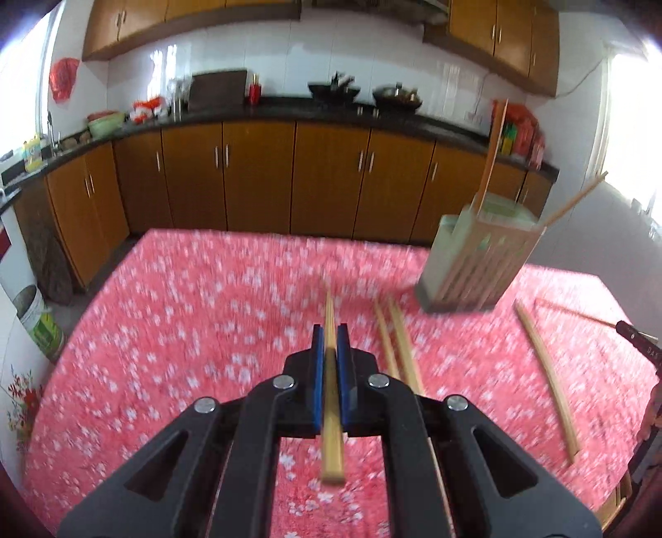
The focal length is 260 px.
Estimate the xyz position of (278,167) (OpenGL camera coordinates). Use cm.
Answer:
(-27.0, 53.4, -123.1)

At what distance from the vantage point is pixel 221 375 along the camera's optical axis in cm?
20.2

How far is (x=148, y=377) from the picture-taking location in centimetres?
18.0

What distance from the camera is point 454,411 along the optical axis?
2.41 inches

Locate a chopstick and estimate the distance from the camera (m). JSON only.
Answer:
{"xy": [331, 397], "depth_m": 0.085}

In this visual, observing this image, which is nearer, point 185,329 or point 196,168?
point 185,329

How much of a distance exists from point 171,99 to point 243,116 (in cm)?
83.9

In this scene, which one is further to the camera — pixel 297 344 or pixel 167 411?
pixel 297 344

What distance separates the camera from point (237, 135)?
1091mm

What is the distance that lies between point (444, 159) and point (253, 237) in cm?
129.8

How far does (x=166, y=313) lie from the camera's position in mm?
244

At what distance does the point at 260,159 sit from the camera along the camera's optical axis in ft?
3.90

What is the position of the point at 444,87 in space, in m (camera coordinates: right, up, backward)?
(0.864, 1.378, -1.410)

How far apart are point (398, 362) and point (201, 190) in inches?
54.79

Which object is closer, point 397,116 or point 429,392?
point 429,392

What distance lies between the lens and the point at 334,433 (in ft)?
0.23

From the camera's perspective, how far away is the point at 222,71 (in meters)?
1.22

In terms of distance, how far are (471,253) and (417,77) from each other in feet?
6.06
